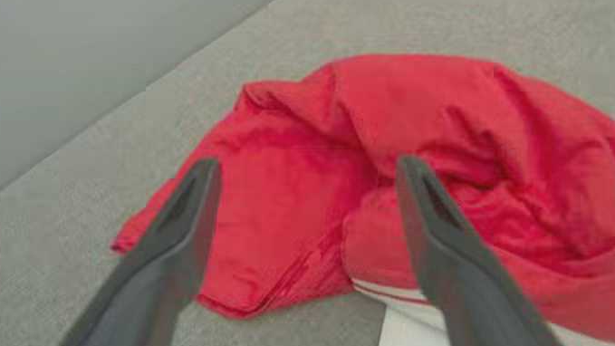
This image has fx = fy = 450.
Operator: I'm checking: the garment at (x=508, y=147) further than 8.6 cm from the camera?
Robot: yes
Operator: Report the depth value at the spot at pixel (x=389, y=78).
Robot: about 24.7 cm
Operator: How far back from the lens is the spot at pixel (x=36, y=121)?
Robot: about 52.1 cm
